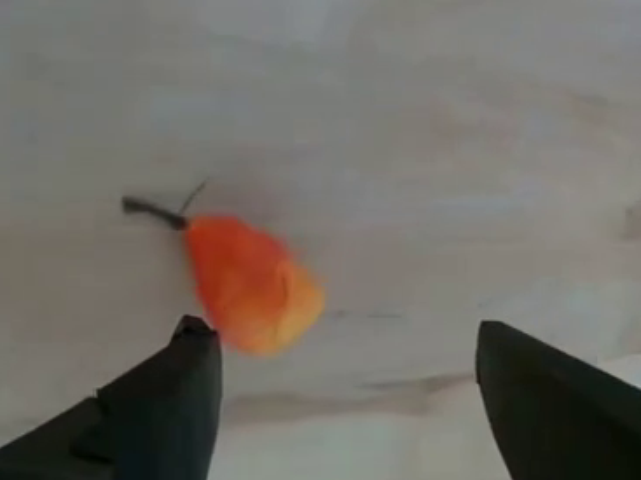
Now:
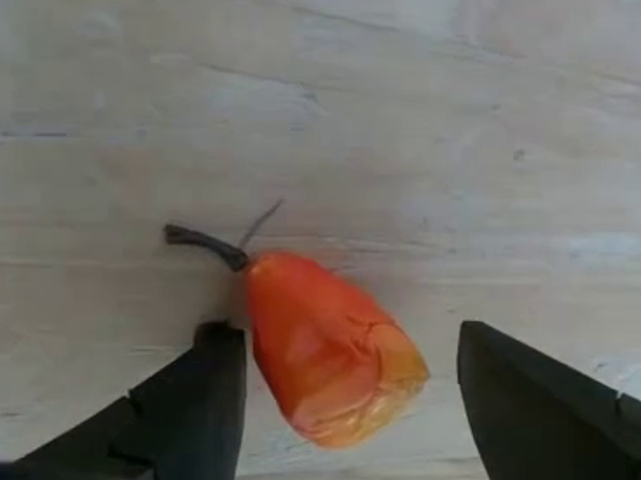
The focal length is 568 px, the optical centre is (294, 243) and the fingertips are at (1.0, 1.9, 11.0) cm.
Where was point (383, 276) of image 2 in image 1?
[295, 231]
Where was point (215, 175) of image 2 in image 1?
[158, 160]
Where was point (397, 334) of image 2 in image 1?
[303, 272]
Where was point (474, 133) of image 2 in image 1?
[357, 121]
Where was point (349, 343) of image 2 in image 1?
[267, 281]
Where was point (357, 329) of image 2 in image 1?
[272, 270]
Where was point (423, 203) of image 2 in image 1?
[322, 175]
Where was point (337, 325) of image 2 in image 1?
[258, 268]
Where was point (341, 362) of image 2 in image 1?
[260, 294]
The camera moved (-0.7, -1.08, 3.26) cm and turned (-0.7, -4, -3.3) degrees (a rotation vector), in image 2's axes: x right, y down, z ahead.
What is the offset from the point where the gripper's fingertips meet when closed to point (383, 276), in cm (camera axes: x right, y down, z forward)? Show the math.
In image 1: (295, 231)
Lens distortion: small
Corrected for the turn = (295, 231) rotated by (0.7, 4, 3.3) degrees = (336, 225)
Disparity in y = 225 - 276 = -51 px
Pixels from centre = 225 - 243 = -18 px
Depth = (focal length * move down - pixels from centre * move ahead) / disparity = (568 * (-1.08) - (-18) * 3.26) / (-51) = (-613.44 - (-58.68)) / (-51) = -554.76 / (-51) = 10.9 cm
Right of the camera = (x - centre x) * depth / focal length = (383 - 294) * 10.9 / 568 = 1.7 cm
Down from the camera = (y - centre y) * depth / focal length = (276 - 243) * 10.9 / 568 = 0.6 cm
From the fingertips = (right, down, depth) - fingertips = (1.7, 0.6, 10.9) - (1.0, 1.9, 11.0) = (0.7, -1.3, -0.1) cm
Would closing now pinch that exact spot? maybe
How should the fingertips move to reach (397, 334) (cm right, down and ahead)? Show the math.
In image 1: (303, 272)
Lens distortion: small
Corrected for the turn = (303, 272) rotated by (0.7, 4, 3.3) degrees = (341, 267)
Disparity in y = 267 - 334 = -67 px
Pixels from centre = 267 - 243 = 24 px
Depth = (focal length * move down - pixels from centre * move ahead) / disparity = (568 * (-1.08) - 24 * 3.26) / (-67) = (-613.44 - 78.24) / (-67) = -691.68 / (-67) = 10.3 cm
Right of the camera = (x - centre x) * depth / focal length = (397 - 294) * 10.3 / 568 = 1.9 cm
Down from the camera = (y - centre y) * depth / focal length = (334 - 243) * 10.3 / 568 = 1.7 cm
From the fingertips = (right, down, depth) - fingertips = (1.9, 1.7, 10.3) - (1.0, 1.9, 11.0) = (0.9, -0.2, -0.7) cm
Would closing now pinch that exact spot? yes
